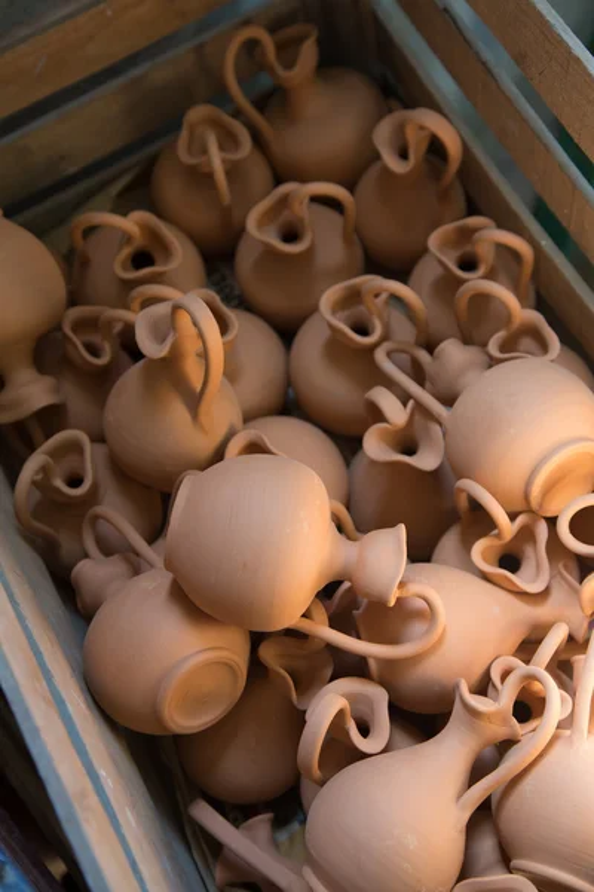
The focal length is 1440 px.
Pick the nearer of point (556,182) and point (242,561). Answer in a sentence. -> Point (242,561) is closer to the camera.
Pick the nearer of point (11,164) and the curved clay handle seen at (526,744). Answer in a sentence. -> The curved clay handle seen at (526,744) is closer to the camera.
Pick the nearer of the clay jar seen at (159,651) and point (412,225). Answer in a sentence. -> The clay jar seen at (159,651) is closer to the camera.
